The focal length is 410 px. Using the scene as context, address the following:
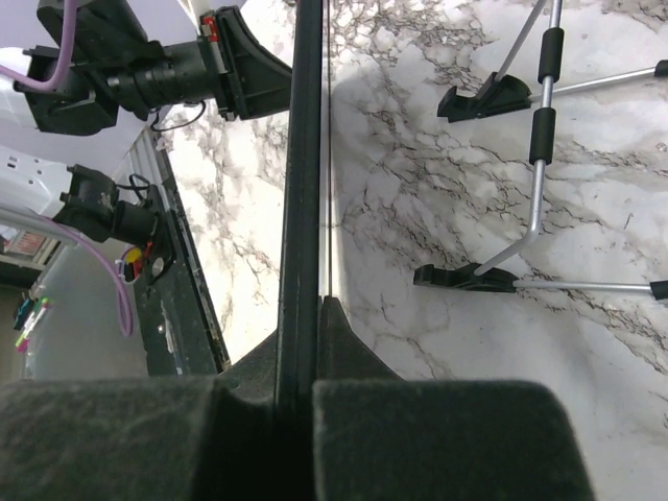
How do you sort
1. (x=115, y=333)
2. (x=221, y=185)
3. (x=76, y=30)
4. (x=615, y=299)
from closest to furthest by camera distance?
(x=615, y=299) → (x=76, y=30) → (x=221, y=185) → (x=115, y=333)

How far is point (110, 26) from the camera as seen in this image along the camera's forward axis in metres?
0.352

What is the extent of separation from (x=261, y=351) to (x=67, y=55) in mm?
394

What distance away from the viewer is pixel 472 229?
32.7 centimetres

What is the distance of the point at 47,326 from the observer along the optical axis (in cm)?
87.0

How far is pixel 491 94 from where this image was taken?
0.320 m

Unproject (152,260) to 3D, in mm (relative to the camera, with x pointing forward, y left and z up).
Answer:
(641, 289, -12)

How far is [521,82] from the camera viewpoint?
316 millimetres

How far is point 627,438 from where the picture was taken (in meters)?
0.230

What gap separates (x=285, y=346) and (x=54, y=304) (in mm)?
1008

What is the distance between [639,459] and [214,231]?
499 millimetres

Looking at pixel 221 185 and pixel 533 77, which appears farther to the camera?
pixel 221 185

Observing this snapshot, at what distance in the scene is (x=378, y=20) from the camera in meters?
0.474

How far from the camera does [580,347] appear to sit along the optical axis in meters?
0.257

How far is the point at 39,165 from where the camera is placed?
0.529m

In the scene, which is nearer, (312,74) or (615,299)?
(312,74)

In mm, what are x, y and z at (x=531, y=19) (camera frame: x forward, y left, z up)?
(246, -118, 142)

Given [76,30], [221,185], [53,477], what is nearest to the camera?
[53,477]

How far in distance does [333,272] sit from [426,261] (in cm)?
10.0

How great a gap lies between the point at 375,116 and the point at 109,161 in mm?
677

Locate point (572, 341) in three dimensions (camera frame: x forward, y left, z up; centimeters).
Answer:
(26.1, -15.1, -5.7)

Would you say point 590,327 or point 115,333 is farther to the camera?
point 115,333

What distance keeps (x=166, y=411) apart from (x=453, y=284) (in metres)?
0.287
